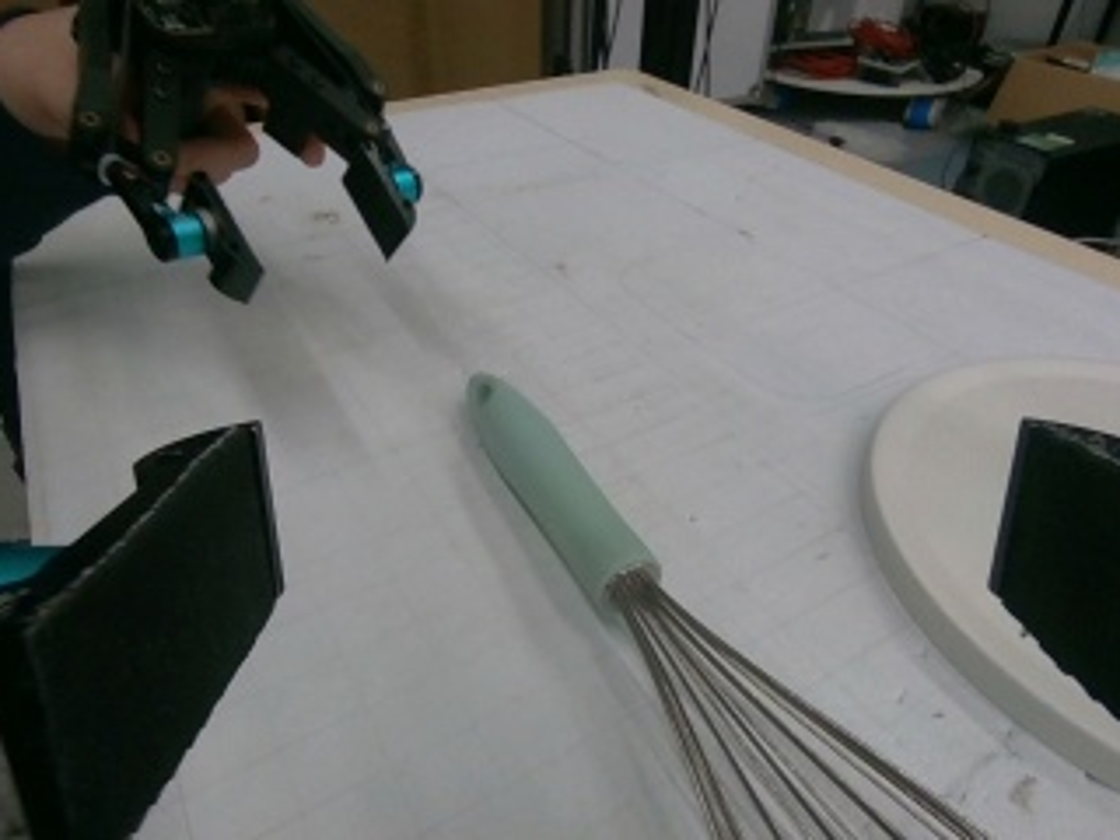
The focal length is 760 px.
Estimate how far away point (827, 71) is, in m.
2.766
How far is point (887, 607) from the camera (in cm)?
23.5
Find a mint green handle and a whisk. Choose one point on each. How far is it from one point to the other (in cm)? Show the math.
Mint green handle: pixel (600, 551), depth ≈ 21.8 cm
Whisk: pixel (792, 778), depth ≈ 19.2 cm
Gap across the image ≈ 7.2 cm
Depth gap = 21.8 - 19.2 = 2.6 cm
Total distance = sqrt(gap across the image^2 + depth gap^2) = sqrt(7.2^2 + 2.6^2) = 7.7 cm
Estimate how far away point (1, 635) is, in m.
0.054
